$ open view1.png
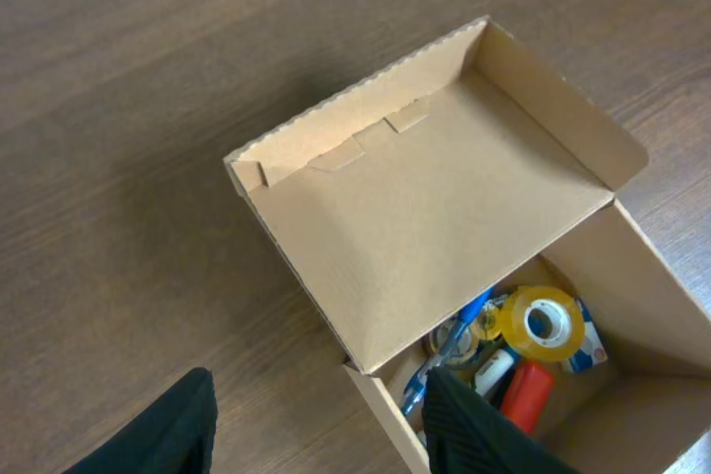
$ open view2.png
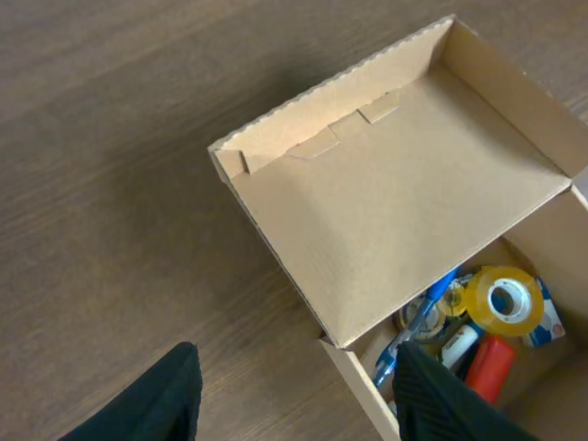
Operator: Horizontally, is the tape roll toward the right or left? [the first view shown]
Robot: right
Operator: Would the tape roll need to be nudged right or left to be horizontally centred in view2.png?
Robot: left
